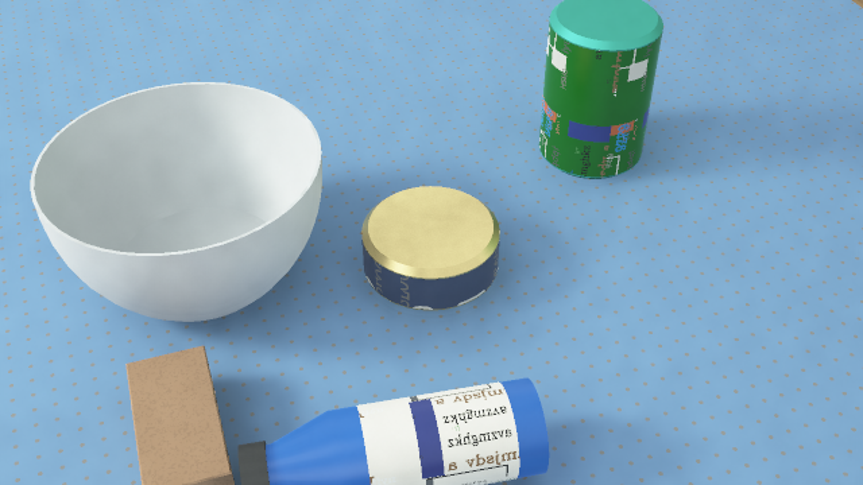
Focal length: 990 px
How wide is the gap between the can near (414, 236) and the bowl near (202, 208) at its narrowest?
30 millimeters

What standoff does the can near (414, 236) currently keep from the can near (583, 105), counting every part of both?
89 millimeters

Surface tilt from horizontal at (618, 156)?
90 degrees

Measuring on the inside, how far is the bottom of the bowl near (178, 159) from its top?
79 millimeters

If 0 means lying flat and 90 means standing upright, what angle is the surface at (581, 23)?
0 degrees

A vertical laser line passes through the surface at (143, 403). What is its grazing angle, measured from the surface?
90 degrees

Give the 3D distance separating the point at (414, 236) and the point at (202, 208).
158 millimeters

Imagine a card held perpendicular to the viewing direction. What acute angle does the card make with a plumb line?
42 degrees

